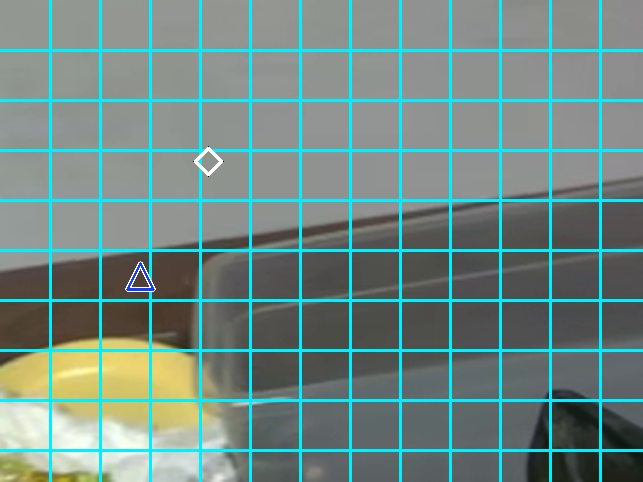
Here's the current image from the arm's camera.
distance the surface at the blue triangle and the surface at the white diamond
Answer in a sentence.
I get 10.9 cm.

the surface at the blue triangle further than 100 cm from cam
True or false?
false

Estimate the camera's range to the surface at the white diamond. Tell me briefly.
Approximately 61.8 cm.

